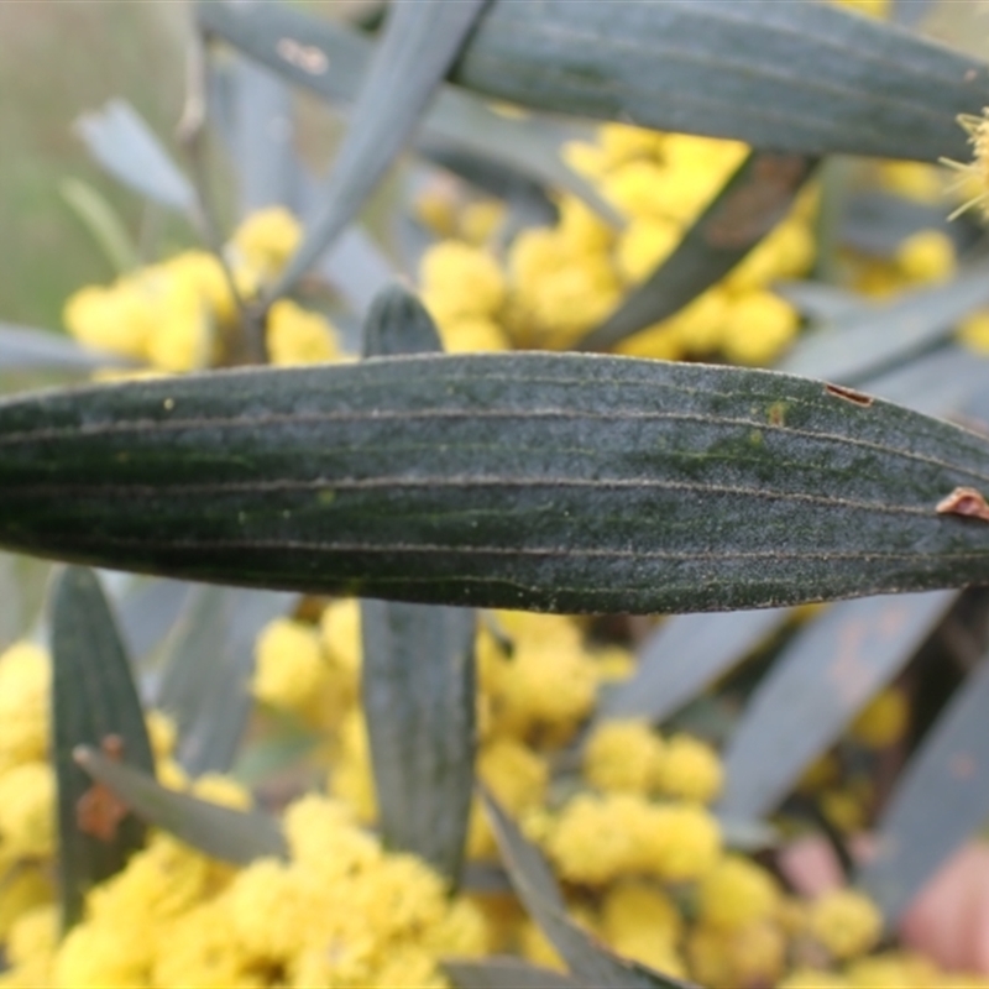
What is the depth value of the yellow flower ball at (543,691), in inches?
4.0 inches, roughly.
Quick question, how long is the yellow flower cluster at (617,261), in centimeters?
I'd put the yellow flower cluster at (617,261) at 3.0 centimeters.
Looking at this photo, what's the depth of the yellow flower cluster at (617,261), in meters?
That's 0.127 meters.
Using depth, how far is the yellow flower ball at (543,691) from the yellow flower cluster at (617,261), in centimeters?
Around 4.0 centimeters, point to point.
